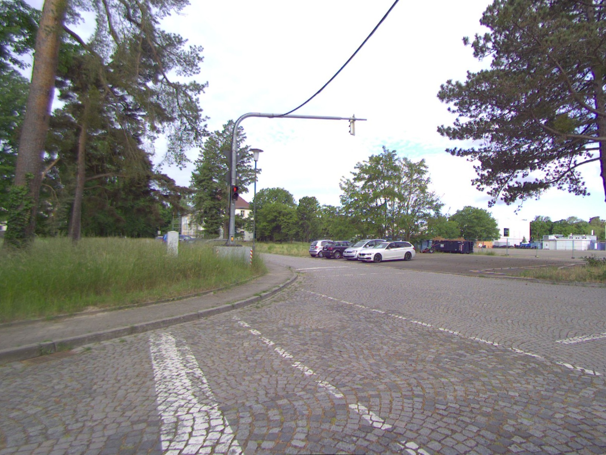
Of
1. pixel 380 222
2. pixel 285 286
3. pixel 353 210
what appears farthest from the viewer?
pixel 380 222

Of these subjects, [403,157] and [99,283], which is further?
[403,157]

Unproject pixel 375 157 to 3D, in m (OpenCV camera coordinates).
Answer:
(7.28, -6.63, 36.66)

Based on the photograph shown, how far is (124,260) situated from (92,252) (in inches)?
48.2

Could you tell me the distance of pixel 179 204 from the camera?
2821cm

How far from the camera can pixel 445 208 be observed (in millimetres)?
38512

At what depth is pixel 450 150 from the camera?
62.0ft

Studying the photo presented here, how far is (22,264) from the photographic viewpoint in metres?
7.29

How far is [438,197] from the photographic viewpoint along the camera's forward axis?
40.9 meters

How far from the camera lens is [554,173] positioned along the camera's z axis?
21258 mm

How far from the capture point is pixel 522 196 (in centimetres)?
2291

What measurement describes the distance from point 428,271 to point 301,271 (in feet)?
19.3

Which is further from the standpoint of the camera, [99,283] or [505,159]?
[505,159]

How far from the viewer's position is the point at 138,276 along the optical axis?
29.2 feet

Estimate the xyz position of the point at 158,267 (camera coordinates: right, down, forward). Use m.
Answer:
(-3.67, 0.99, 9.82)

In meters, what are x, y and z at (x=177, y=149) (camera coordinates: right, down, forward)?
(-3.90, -2.32, 11.98)

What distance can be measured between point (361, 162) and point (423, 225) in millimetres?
9173

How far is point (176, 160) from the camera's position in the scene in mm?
12044

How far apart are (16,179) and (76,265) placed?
392cm

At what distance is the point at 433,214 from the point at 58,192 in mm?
62678

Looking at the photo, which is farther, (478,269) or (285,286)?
(478,269)

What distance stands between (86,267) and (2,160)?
67254 mm

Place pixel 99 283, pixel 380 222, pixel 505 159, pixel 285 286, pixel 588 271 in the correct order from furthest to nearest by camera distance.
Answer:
pixel 380 222, pixel 505 159, pixel 588 271, pixel 285 286, pixel 99 283
